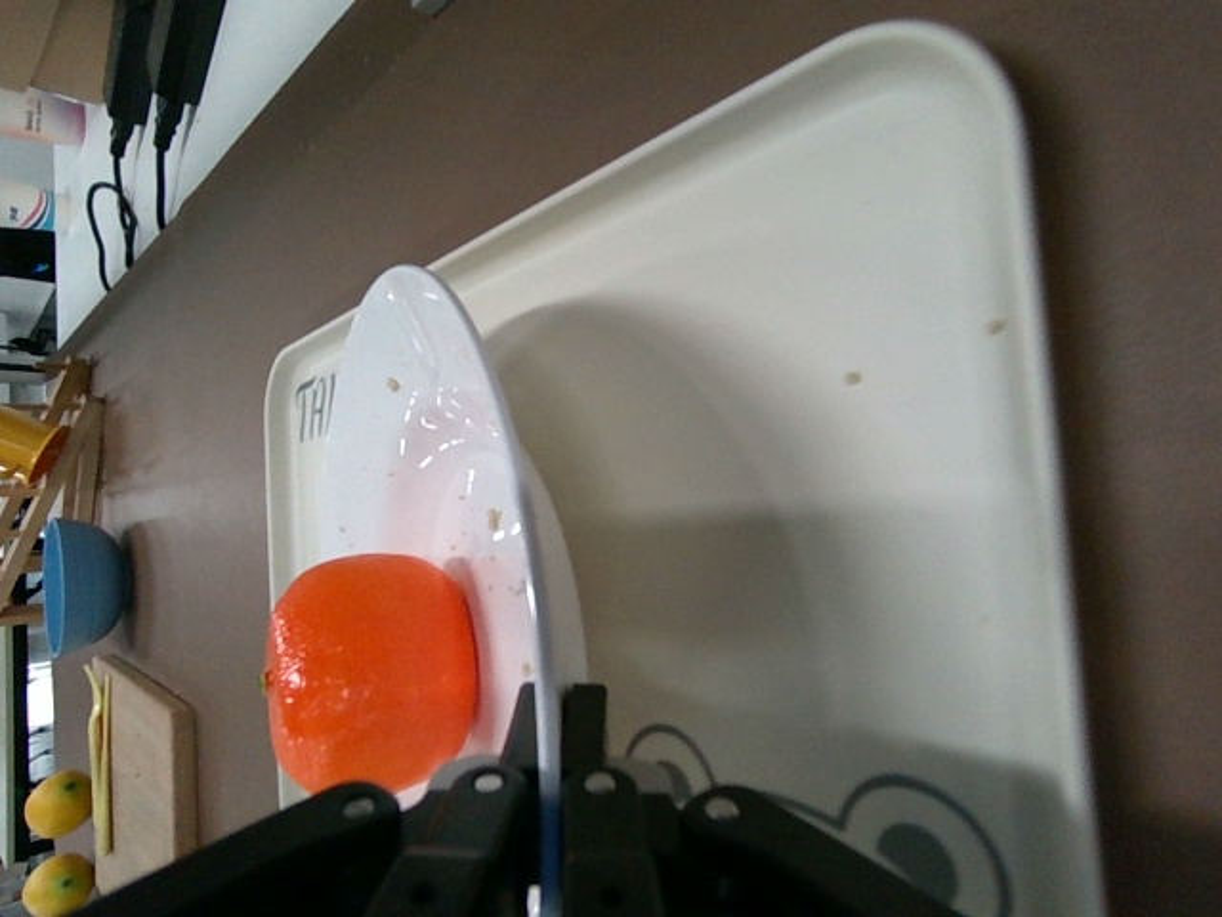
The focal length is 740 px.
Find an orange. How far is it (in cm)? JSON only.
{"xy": [371, 679], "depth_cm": 20.8}
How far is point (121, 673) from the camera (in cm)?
68.4
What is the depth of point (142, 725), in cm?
61.3
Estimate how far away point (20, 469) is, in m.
0.79
